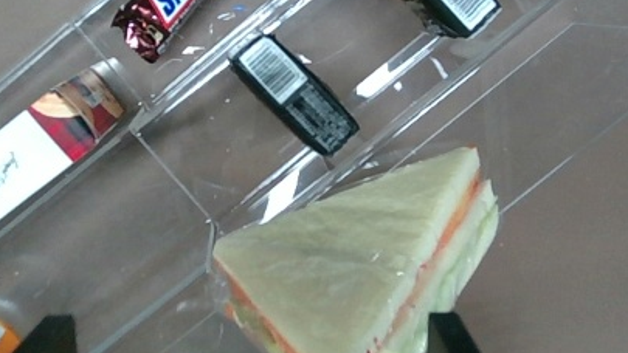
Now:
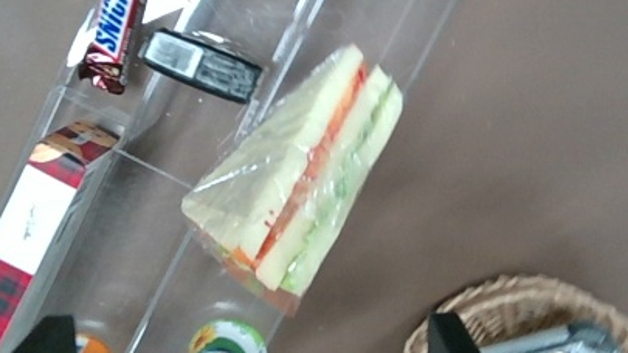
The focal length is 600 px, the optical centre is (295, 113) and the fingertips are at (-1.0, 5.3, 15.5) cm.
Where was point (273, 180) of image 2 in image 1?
[385, 299]
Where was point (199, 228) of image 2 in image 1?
[241, 293]
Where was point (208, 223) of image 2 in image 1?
[277, 312]
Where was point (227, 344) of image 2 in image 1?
out of view
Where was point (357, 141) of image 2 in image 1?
[455, 264]
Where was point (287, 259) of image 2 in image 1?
out of view
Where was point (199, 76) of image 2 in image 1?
[289, 106]
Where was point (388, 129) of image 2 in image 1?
[480, 255]
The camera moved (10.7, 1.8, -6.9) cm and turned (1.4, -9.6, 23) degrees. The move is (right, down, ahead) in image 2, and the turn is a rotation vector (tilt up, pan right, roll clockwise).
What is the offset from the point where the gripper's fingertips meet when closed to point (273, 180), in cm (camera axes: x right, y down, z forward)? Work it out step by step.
In image 1: (385, 299)
Lens distortion: small
Corrected for the turn = (385, 299) rotated by (-1.4, 9.6, -23) degrees = (564, 251)
Parallax in x = 564 - 273 = 291 px
Pixels from centre = 564 - 295 = 269 px
Depth = (focal length * move right - pixels from centre * move ahead) / parallax = (600 * 10.7 - 269 * (-6.9)) / 291 = (6420 - (-1856.1)) / 291 = 8276.1 / 291 = 28.4 cm
Right of the camera = (x - centre x) * depth / focal length = (273 - 295) * 28.4 / 600 = -1.0 cm
Down from the camera = (y - centre y) * depth / focal length = (180 - 113) * 28.4 / 600 = 3.2 cm
Offset = (right, down, depth) - fingertips = (-1.0, 3.2, 28.4) - (-1.0, 5.3, 15.5) = (0.0, -2.1, 12.9) cm
Would closing now pinch that exact spot? no
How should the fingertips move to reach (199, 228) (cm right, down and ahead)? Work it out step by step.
In image 1: (241, 293)
Lens distortion: small
Corrected for the turn = (241, 293) rotated by (-1.4, 9.6, -23) degrees = (418, 297)
Parallax in x = 418 - 199 = 219 px
Pixels from centre = 418 - 295 = 123 px
Depth = (focal length * move right - pixels from centre * move ahead) / parallax = (600 * 10.7 - 123 * (-6.9)) / 219 = (6420 - (-848.7)) / 219 = 7268.7 / 219 = 33.2 cm
Right of the camera = (x - centre x) * depth / focal length = (199 - 295) * 33.2 / 600 = -5.3 cm
Down from the camera = (y - centre y) * depth / focal length = (228 - 113) * 33.2 / 600 = 6.4 cm
Offset = (right, down, depth) - fingertips = (-5.3, 6.4, 33.2) - (-1.0, 5.3, 15.5) = (-4.3, 1.1, 17.7) cm
Would closing now pinch that exact spot? no
